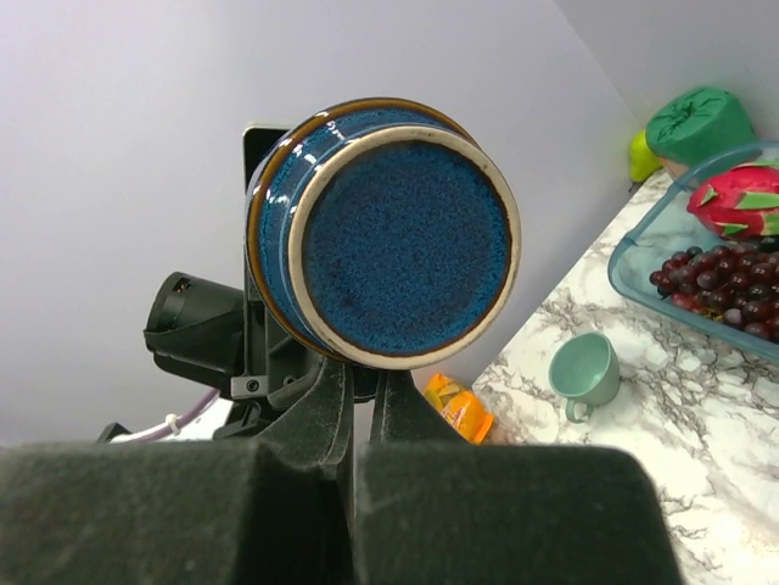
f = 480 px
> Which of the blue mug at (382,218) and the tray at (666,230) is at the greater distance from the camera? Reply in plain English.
Probably the tray.
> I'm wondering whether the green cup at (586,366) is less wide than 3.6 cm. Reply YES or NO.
NO
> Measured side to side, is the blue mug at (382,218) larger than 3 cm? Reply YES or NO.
YES
